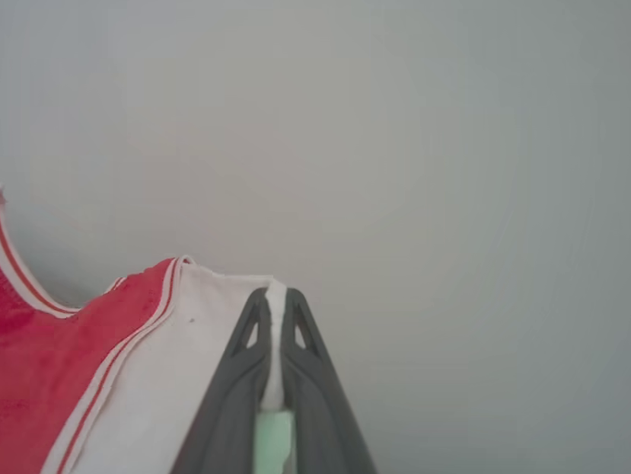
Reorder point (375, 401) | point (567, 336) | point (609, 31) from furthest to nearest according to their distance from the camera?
point (375, 401) > point (567, 336) > point (609, 31)

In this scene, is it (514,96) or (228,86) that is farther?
(228,86)

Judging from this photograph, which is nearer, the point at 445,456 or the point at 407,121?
the point at 407,121

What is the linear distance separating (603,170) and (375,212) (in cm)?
16.2

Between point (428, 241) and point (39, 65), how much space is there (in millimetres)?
432

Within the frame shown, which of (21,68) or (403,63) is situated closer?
(403,63)

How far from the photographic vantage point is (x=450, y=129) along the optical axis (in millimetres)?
297

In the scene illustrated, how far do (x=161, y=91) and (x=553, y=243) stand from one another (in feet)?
1.172

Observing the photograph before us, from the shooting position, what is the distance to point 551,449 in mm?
381

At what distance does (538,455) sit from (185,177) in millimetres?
440

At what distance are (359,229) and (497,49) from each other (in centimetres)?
16.7

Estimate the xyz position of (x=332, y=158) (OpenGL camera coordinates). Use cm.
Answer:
(1.4, 6.7, -32.6)

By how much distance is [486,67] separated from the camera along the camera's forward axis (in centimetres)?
27.6

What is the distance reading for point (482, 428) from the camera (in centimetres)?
39.0

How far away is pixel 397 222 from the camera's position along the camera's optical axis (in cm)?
33.4

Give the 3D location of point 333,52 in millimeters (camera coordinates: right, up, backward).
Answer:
(14, 142, -293)

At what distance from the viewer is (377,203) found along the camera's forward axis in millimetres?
332

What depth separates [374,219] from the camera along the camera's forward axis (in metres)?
0.337

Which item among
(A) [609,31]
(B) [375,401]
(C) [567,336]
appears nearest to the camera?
(A) [609,31]

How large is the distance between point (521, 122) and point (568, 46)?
5.5cm

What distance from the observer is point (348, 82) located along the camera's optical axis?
29.9 centimetres

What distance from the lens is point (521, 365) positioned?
0.357 metres

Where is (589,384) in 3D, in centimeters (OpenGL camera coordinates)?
(23.7, -12.8, -34.9)
